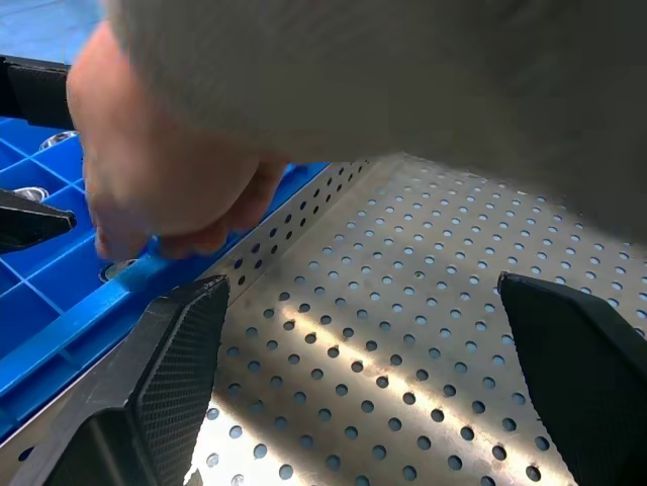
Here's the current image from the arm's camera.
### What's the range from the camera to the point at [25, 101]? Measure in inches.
Estimated at 6.8 inches.

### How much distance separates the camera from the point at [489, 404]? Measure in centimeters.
The camera is 20.5 centimeters from the point at [489, 404].

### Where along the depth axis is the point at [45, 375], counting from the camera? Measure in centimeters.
Its depth is about 15.9 centimeters.

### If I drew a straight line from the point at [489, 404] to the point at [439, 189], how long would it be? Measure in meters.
0.176 meters

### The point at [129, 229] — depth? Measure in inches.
Somewhere near 5.2 inches.

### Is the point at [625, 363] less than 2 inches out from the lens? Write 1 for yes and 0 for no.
0

